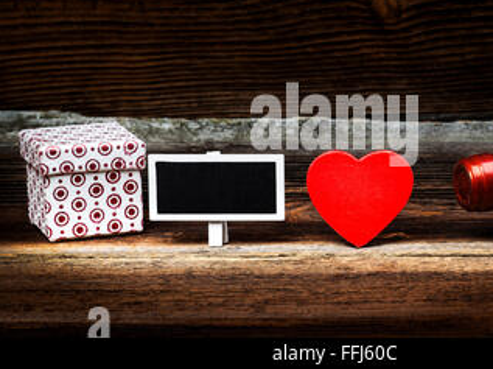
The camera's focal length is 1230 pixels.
[request] camera to the spot at 164,203 distance pls
Use mm.
[reply] 645 millimeters
[request] Would you say the red wooden heart at 360,192 sits under 830 millimeters away from the camera?
[reply] yes
[request] Tell me the distance between the red patterned gift box at 84,179 and the gift box lid at 83,148. Use mm.
[reply] 18 millimeters
[request] Need the farther of the gift box lid at 83,148 and the spot at 209,117 from the camera.
[reply] the spot at 209,117
[request] distance the red wooden heart at 360,192 and the small chalkboard at 216,189
Use mm.
[reply] 75 millimeters
[request] Is the small chalkboard at 216,189 at less than 300 millimeters from the camera?
[reply] no
